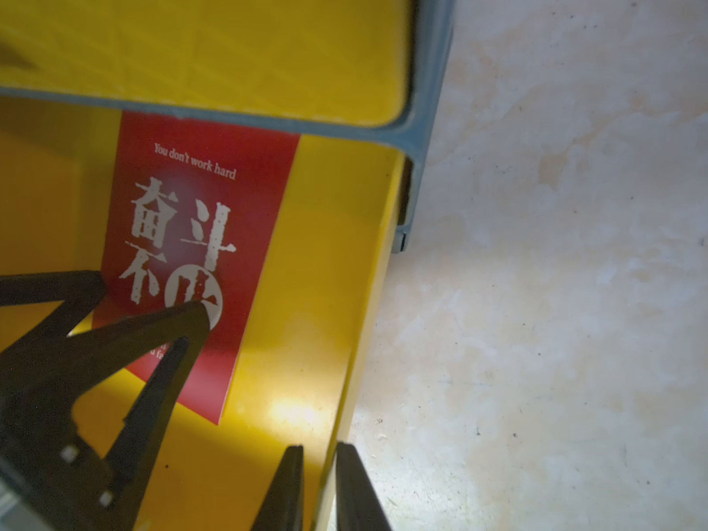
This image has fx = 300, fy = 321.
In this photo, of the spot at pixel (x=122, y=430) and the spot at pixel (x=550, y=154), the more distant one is the spot at pixel (x=550, y=154).
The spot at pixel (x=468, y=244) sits 202 mm from the camera.
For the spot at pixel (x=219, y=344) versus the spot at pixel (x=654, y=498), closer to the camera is the spot at pixel (x=219, y=344).
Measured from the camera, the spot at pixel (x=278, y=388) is 129 mm away.
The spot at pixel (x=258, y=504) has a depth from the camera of 129 mm.
